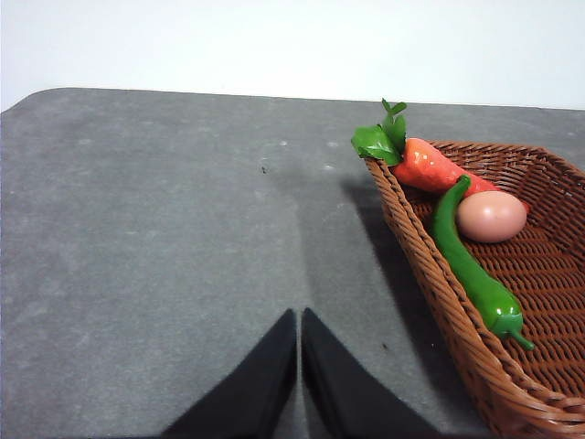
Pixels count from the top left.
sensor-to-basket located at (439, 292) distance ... 23.6 cm
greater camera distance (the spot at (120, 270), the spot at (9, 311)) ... the spot at (120, 270)
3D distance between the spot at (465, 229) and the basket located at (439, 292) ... 14.0 cm
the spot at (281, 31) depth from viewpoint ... 67.7 cm
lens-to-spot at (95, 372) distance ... 24.9 cm
